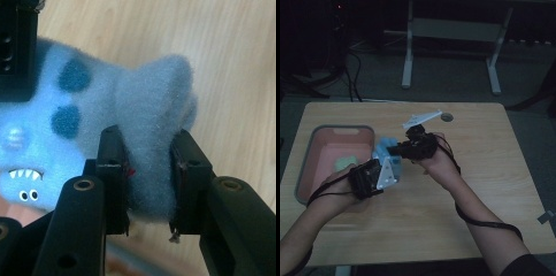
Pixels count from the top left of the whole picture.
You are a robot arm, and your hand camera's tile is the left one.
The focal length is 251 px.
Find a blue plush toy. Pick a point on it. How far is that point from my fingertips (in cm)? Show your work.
Where the fingertips would meet: pixel (140, 155), depth ≈ 11.4 cm
Blue plush toy: pixel (66, 115), depth ≈ 10.1 cm
Ahead = object depth - fingertip depth = 10.1 - 11.4 = -1.3 cm
Right of the fingertips ≈ -3.1 cm
Down from the fingertips ≈ -1.7 cm
Total distance = √(ahead² + right² + down²) = √((-1.3)² + (-3.1)² + (-1.7)²) = 3.8 cm
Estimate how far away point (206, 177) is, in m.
0.074
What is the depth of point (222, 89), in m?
0.233
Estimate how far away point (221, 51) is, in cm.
24.5
